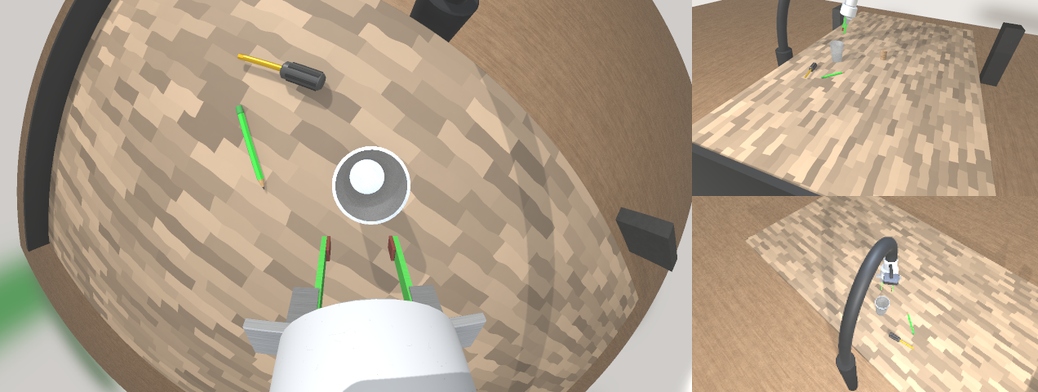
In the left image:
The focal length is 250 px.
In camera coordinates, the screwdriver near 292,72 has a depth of 28 cm.
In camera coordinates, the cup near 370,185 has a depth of 32 cm.
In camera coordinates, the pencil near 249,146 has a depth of 32 cm.
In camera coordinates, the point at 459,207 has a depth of 33 cm.
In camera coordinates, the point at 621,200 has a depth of 113 cm.
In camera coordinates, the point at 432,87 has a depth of 30 cm.
